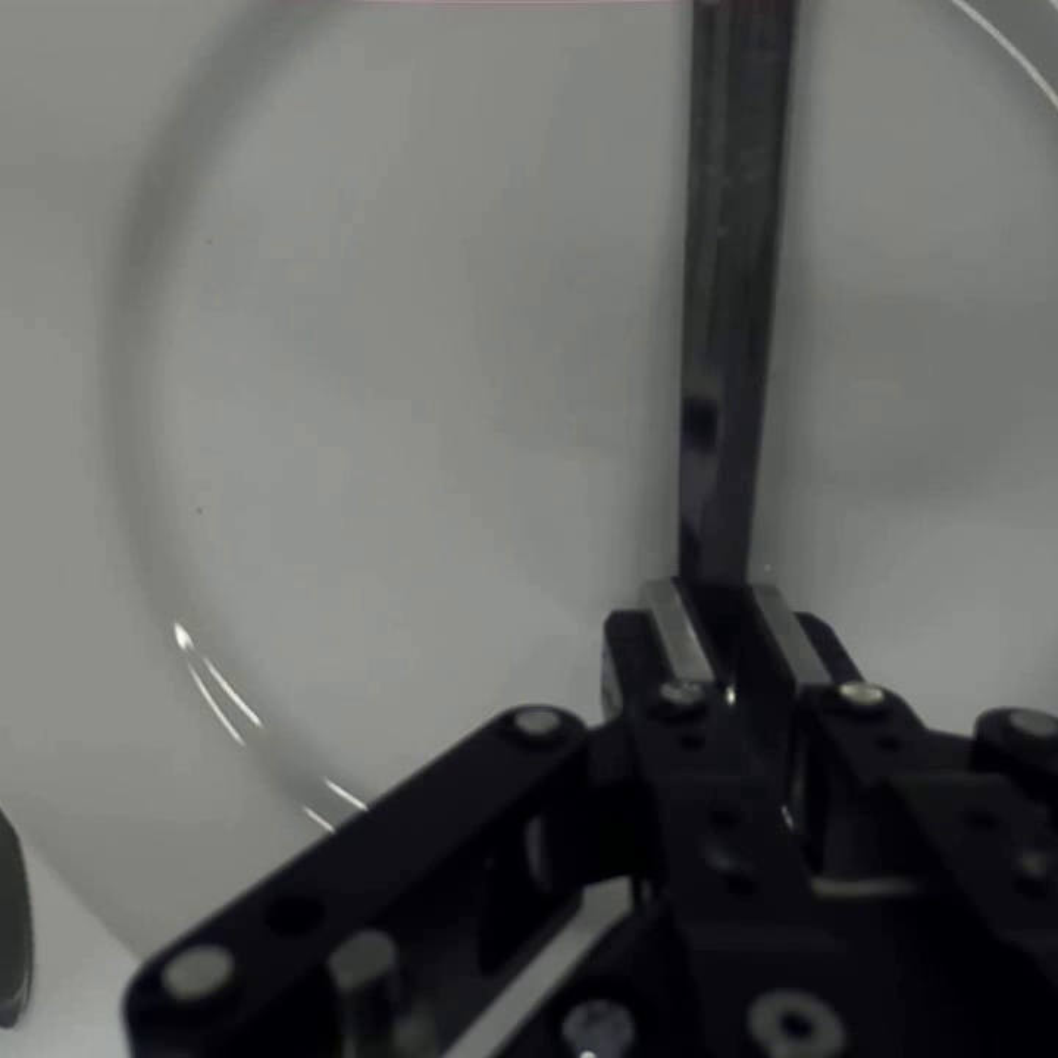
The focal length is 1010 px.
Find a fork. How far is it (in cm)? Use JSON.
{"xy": [726, 294], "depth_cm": 15.8}
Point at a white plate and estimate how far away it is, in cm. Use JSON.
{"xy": [472, 368], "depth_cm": 17.5}
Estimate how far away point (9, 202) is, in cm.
17.0
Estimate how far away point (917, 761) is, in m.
0.112
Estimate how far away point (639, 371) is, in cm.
16.9
